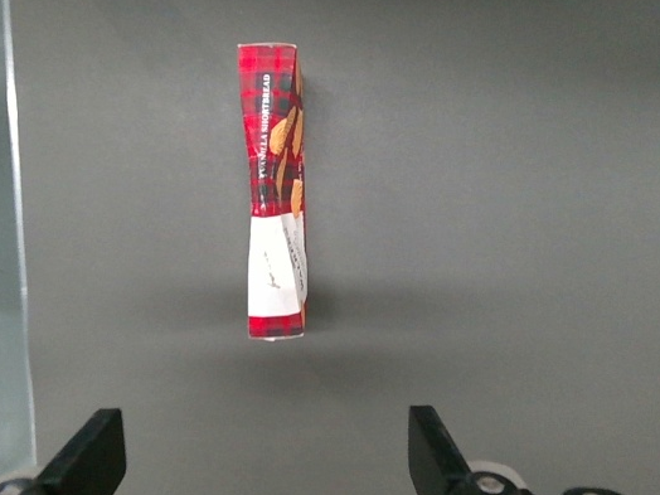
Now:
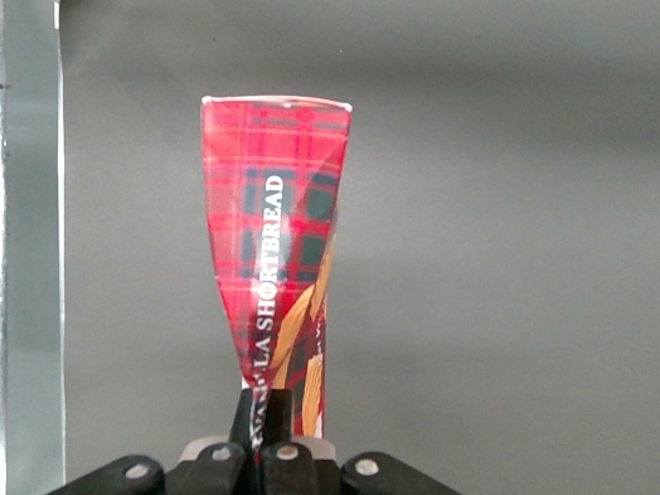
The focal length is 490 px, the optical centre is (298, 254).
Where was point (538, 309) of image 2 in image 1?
[605, 282]
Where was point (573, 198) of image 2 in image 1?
[658, 145]
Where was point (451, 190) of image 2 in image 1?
[506, 135]
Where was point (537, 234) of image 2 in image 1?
[609, 191]
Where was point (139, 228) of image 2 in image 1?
[114, 181]
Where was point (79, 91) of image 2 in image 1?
[31, 0]
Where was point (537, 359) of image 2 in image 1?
[599, 341]
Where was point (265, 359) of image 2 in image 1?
moved
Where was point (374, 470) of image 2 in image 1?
on the gripper
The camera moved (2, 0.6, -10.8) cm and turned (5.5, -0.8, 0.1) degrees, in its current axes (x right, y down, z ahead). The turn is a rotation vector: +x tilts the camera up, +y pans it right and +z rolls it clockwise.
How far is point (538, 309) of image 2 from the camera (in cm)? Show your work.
Match in image 1: (605, 282)
Lens distortion: small
With the camera's turn undone = (605, 282) rotated by (-5.5, 0.8, -0.1) degrees = (618, 330)
Shift in x = 618 − 538 = 80 px
Pixels from centre = 618 − 298 = 320 px
Depth = (focal length × move right − pixels from centre × move ahead) / shift = (490 × 2 − 320 × (-10.8)) / 80 = (980 − (-3456)) / 80 = 4436 / 80 = 55.5 cm
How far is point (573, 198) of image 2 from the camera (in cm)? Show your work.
Match in image 1: (658, 145)
Lens distortion: small
With the camera's turn undone = (658, 145) rotated by (-5.5, 0.8, -0.1) degrees = (662, 192)
Shift in x = 662 − 573 = 89 px
Pixels from centre = 662 − 298 = 364 px
Depth = (focal length × move right − pixels from centre × move ahead) / shift = (490 × 2 − 364 × (-10.8)) / 89 = (980 − (-3931.2)) / 89 = 4911.2 / 89 = 55.2 cm
